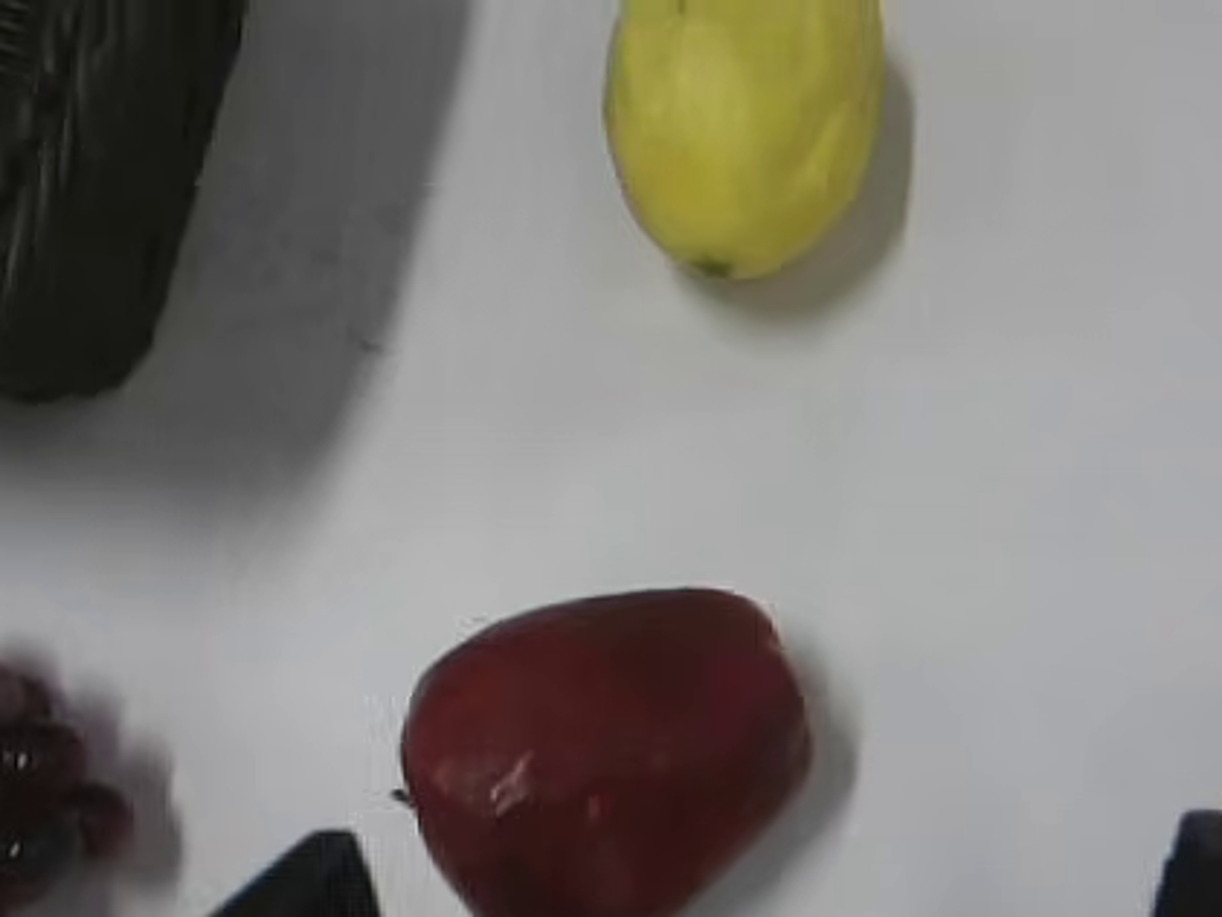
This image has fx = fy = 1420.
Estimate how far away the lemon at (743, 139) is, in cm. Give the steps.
Actual span ≈ 5.8 cm
Endpoints: (608, 139), (878, 139)
Apparent span = 878 − 608 = 270 px
Distance from the camera = focal length × actual span / apparent span = 1420 × 5.8 / 270 = 30.5 cm
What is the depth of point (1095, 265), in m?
0.334
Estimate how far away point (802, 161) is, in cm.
29.5
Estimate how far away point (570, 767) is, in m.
0.257
